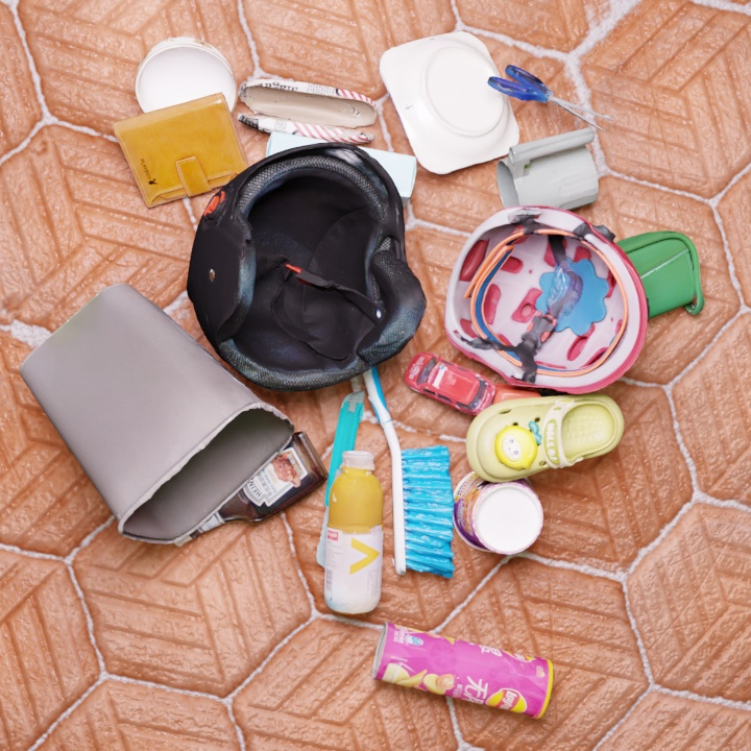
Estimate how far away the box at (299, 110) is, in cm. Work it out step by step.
Opposite edges: (239, 98), (377, 117)
Actual size across the view ≈ 16.6 cm
Size in the image = sqrt((377 - 239)^2 + (117 - 98)^2) = 139 px
Focal length ≈ 960 px
Distance = focal length * actual size / size in the image = 960 * 16.6 / 139 = 114.6 cm
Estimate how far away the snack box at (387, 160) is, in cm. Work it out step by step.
Opposite edges: (271, 133), (415, 183)
Actual size across the view ≈ 18.1 cm
Size in the image = sqrt((415 - 271)^2 + (183 - 133)^2) = 152 px
Distance = focal length * actual size / size in the image = 960 * 18.1 / 152 = 114.3 cm
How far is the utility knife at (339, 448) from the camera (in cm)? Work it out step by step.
Opposite edges: (360, 387), (317, 561)
Actual size across the view ≈ 21.9 cm
Size in the image = sqrt((360 - 317)^2 + (561 - 387)^2) = 179 px
Distance = focal length * actual size / size in the image = 960 * 21.9 / 179 = 117.5 cm
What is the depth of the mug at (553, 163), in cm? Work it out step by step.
Opposite edges: (495, 171), (596, 171)
Actual size across the view ≈ 12.1 cm
Size in the image = 596 - 495 = 101 px
Distance = focal length * actual size / size in the image = 960 * 12.1 / 101 = 115.0 cm
